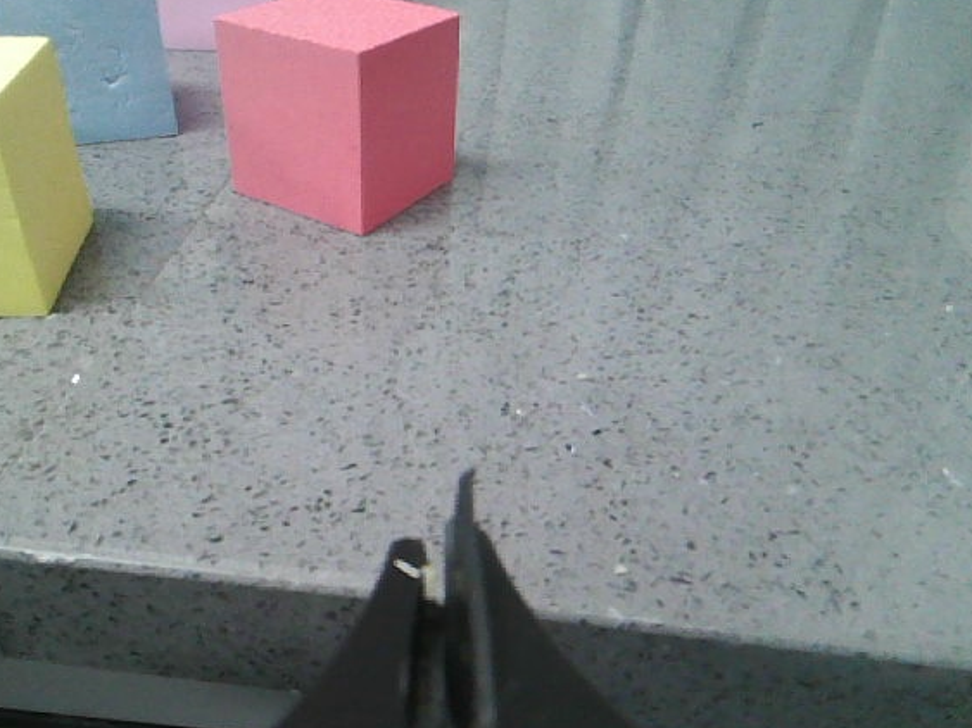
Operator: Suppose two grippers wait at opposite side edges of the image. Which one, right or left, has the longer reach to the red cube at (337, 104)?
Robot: right
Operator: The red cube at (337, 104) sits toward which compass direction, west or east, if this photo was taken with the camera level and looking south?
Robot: east
